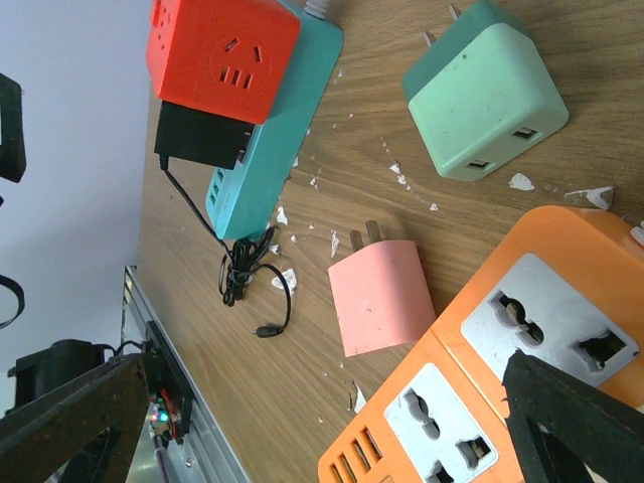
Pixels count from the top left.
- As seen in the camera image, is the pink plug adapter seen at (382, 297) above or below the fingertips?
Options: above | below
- above
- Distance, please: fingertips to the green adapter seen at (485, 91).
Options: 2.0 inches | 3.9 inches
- 3.9 inches
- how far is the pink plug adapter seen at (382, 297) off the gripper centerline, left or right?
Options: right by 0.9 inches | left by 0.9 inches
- right by 0.9 inches
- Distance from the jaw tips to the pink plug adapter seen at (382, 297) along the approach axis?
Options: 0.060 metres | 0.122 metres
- 0.060 metres
